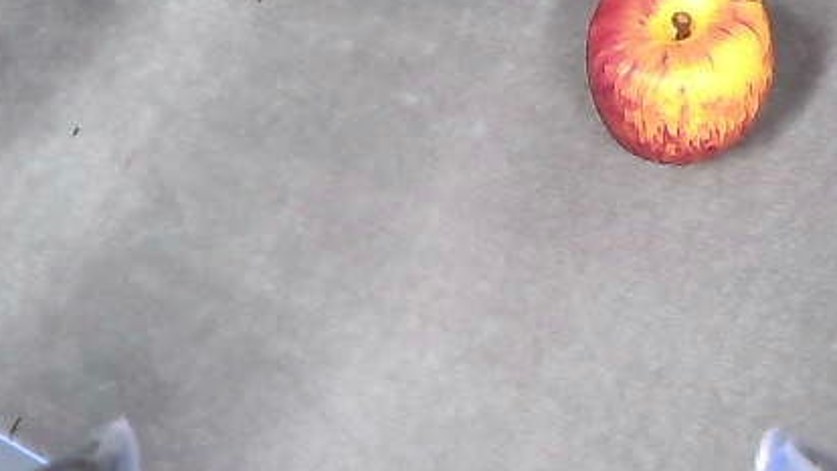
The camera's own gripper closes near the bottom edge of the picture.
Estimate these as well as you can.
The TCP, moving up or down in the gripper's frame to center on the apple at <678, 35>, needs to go 3.5 centimeters up.
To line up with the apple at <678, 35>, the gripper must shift right.
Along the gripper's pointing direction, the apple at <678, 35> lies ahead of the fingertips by 23.3 centimeters.
